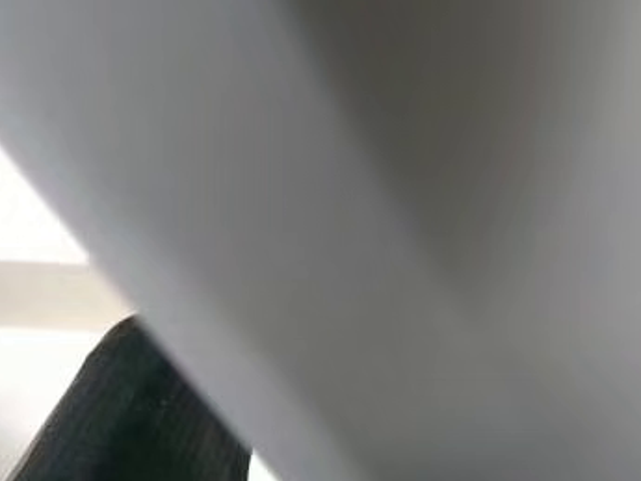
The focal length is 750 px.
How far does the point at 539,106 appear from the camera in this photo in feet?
0.23

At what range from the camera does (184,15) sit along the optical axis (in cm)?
6.8

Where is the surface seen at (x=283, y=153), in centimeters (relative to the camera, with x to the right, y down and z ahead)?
(-0.3, -0.8, 6.9)

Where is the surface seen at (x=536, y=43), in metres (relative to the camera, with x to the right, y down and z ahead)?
(0.020, -0.019, 0.068)

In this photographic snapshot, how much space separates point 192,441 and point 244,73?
3.4 cm

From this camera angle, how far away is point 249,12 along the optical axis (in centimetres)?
6.5

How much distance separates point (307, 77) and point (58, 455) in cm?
3.8

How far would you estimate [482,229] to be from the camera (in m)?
0.07

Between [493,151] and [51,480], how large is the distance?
0.05m

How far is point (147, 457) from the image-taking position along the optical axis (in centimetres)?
6.8

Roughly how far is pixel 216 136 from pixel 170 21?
0.01 metres

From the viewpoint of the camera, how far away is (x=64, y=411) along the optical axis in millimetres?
74

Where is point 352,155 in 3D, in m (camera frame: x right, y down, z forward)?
(0.003, -0.008, 0.067)

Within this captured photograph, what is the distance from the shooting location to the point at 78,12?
0.255 ft

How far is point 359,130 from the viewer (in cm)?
6.6

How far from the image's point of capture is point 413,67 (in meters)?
0.06
